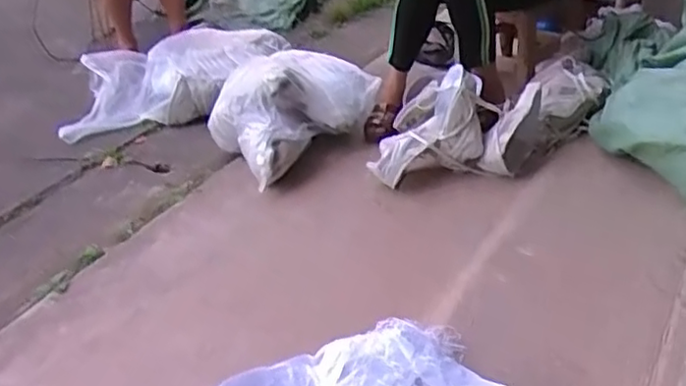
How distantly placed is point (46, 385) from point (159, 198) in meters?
0.72

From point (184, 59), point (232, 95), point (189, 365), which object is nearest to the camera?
point (189, 365)

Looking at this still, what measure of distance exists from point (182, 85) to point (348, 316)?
1143mm

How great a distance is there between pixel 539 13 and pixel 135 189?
1328mm

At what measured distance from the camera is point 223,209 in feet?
5.35

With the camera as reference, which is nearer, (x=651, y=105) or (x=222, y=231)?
(x=651, y=105)

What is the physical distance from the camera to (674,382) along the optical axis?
1.01m

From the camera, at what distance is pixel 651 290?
1.20 metres

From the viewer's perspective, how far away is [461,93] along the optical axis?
155.6 cm

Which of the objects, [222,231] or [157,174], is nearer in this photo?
[222,231]

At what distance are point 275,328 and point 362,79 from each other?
800 mm

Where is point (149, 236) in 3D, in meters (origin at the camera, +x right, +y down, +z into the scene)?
(-0.452, 0.101, 1.545)

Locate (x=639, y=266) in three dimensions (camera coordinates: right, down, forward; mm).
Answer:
(567, 141, 1263)

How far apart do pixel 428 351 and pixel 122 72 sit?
1820 mm

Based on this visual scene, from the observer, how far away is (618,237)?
4.373ft

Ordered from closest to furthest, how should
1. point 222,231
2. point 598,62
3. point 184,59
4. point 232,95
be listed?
point 222,231 → point 232,95 → point 598,62 → point 184,59

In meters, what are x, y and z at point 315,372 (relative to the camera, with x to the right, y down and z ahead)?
(-0.044, 0.294, 1.081)

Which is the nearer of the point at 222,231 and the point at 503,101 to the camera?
the point at 222,231

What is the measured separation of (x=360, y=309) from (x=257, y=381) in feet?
1.21

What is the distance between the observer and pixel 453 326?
1.13 metres

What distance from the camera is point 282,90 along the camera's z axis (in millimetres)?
1696

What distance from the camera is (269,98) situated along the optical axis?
166.3 cm

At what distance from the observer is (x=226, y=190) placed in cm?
170.5
